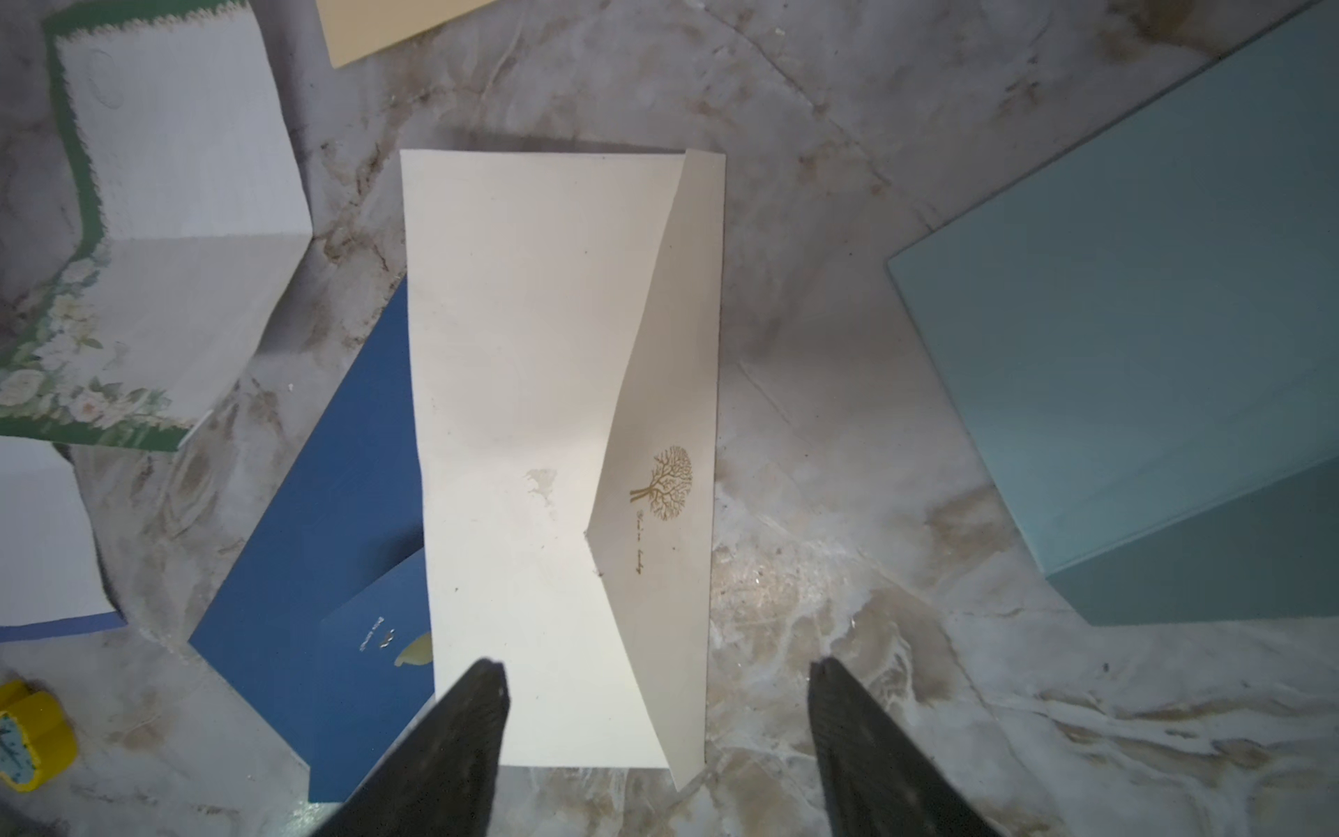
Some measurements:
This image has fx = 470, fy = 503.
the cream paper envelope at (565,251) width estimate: 10.8 centimetres.
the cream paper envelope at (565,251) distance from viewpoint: 16.4 centimetres.
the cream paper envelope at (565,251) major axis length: 22.0 centimetres.
